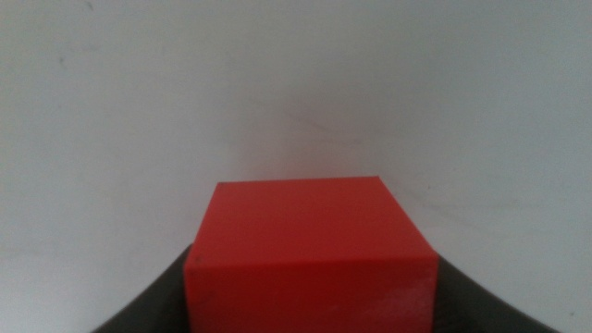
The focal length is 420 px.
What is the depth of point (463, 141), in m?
0.146
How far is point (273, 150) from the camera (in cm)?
14.4
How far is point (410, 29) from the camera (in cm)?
13.5
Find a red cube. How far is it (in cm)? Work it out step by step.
Location: (311, 262)
Edge pixels: (189, 254), (437, 254)
Span in the image = 437 - 189 = 248 px
Physical span ≈ 5.3 cm
Depth = focal length · physical span / span in the image = 420 · 5.3 / 248 = 9.0 cm
